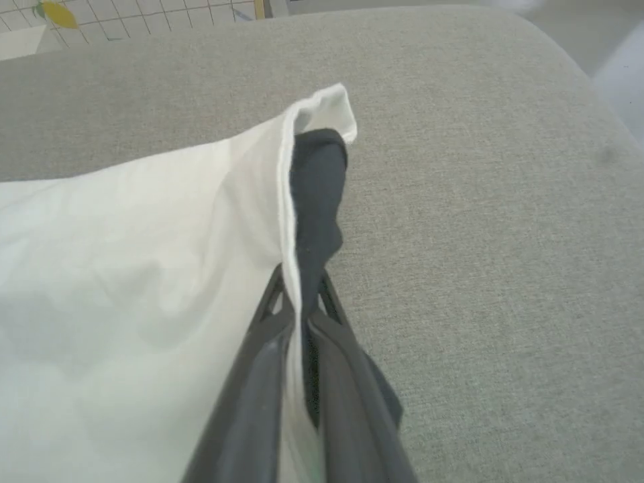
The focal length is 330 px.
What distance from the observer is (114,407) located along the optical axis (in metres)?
0.14

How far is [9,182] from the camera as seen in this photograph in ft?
0.62

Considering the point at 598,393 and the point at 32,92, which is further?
the point at 32,92

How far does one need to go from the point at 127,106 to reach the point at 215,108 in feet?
0.22

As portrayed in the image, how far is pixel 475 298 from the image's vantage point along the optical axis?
0.606 ft

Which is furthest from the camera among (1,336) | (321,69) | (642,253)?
(321,69)

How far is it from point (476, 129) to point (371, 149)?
2.89 inches

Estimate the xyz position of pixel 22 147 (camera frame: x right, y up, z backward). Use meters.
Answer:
(-0.209, 0.066, -0.204)

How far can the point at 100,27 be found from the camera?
669mm

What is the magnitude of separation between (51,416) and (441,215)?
230 millimetres

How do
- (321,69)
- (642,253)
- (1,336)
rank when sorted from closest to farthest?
(1,336) → (642,253) → (321,69)

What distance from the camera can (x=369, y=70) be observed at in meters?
0.25

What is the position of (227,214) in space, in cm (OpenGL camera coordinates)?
(-4.9, 1.4, -16.6)

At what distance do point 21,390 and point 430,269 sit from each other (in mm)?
217

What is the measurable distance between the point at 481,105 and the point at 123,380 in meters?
0.28

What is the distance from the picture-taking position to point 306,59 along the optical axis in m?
0.26

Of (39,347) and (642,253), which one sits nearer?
(39,347)

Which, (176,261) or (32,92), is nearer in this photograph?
(176,261)

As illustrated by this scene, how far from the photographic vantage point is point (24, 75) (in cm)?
24.4

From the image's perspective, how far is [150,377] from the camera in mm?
148

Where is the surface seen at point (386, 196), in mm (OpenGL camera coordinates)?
(40, 28, -211)

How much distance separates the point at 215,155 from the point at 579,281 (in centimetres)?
21.4

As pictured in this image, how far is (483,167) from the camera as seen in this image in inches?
8.65
